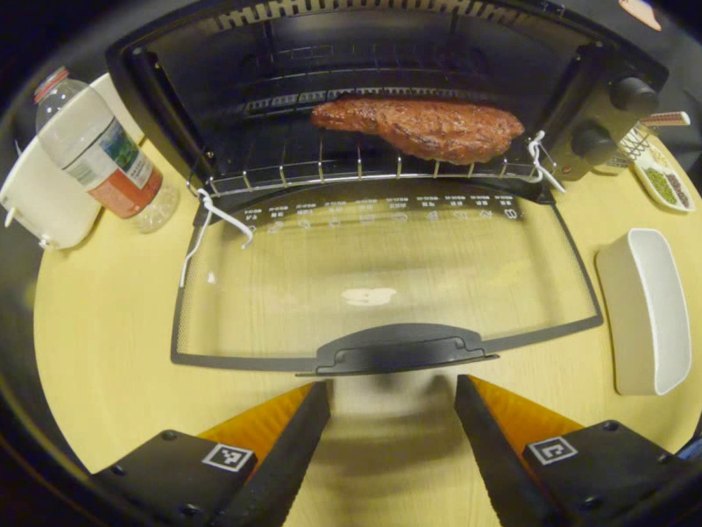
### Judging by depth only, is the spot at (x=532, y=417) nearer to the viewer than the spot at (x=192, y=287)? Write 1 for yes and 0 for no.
1

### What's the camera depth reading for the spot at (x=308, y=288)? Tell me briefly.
Approximately 7.3 in.

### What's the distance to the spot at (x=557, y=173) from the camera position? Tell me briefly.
Depth: 6.7 in.

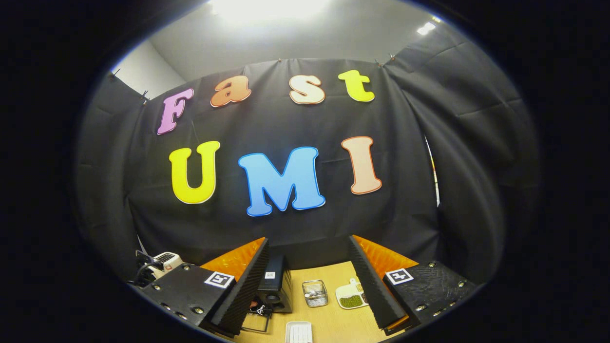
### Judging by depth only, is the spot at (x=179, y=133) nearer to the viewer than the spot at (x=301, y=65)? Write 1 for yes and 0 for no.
1

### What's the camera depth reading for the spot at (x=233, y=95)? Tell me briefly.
Approximately 25.7 in.

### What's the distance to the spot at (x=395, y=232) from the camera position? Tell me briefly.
Depth: 26.2 in.

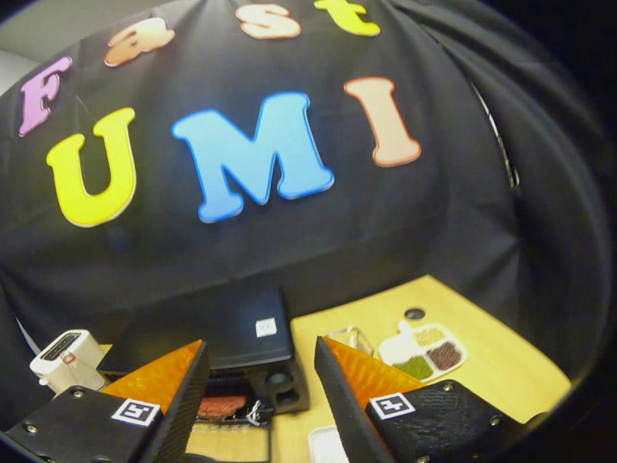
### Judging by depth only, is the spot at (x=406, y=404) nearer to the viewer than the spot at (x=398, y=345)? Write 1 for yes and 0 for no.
1

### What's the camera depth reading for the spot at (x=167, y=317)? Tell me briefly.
Approximately 17.0 in.

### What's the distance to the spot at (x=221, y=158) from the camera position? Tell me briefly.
Depth: 20.6 in.

